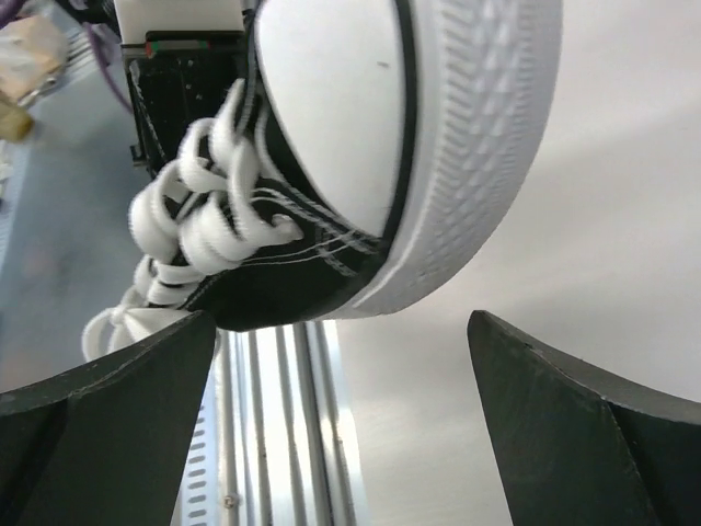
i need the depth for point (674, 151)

0.322 metres

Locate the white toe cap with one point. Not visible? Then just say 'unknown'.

(351, 122)

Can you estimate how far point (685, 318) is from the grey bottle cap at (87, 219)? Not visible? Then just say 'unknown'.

unknown

